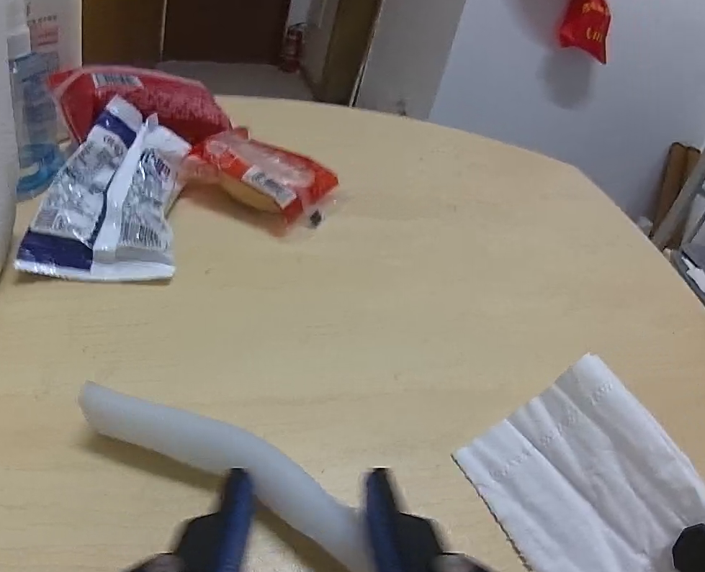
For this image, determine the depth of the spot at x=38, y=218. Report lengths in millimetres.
~168mm.
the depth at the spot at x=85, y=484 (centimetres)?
~10.8cm.
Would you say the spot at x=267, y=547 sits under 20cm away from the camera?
Yes.
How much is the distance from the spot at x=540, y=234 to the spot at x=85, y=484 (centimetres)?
~33.0cm.
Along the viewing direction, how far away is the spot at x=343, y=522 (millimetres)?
~106mm.
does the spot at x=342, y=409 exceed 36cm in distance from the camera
No.
